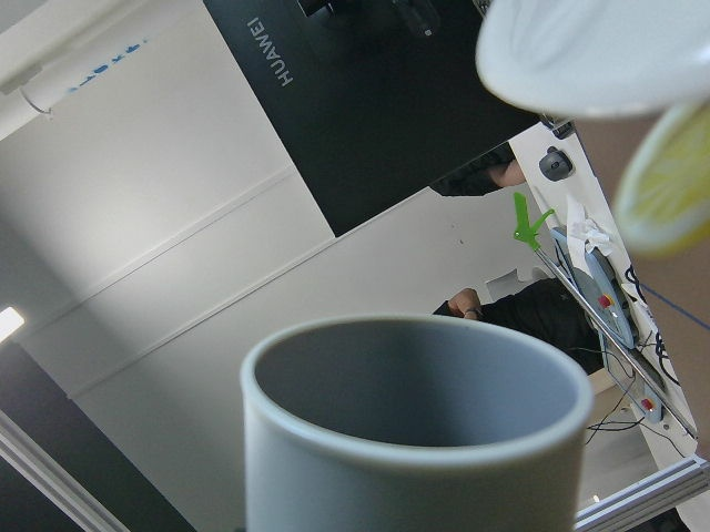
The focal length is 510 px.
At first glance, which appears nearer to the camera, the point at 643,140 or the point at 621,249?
the point at 643,140

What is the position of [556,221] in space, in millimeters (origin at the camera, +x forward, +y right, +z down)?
(1341, 523, -113)

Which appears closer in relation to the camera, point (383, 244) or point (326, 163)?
point (326, 163)

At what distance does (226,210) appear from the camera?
266.5cm

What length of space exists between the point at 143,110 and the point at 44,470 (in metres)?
2.122

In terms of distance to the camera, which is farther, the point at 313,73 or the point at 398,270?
the point at 398,270

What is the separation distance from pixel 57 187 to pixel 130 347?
938 millimetres

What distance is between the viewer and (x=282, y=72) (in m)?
0.714

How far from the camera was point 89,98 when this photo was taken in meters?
2.504

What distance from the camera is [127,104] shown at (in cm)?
251.3

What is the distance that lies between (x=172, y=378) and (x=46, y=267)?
2.970ft

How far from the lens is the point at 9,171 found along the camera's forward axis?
8.521 feet

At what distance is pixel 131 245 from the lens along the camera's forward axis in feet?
8.909

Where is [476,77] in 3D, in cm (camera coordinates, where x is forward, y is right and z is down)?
(68.3, 16.0, -25.0)

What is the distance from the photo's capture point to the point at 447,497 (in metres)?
0.084

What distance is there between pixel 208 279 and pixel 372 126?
2.253 meters

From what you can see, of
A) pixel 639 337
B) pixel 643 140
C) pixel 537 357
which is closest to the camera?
pixel 537 357

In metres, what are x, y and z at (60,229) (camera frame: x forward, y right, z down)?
(2.688, -1.553, -0.180)

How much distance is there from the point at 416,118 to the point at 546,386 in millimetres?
606

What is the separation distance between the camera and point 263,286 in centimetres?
279.4

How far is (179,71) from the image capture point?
247.2cm

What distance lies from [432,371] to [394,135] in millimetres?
580

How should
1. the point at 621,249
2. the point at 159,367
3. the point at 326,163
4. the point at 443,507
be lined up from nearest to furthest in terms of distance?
the point at 443,507 → the point at 326,163 → the point at 621,249 → the point at 159,367
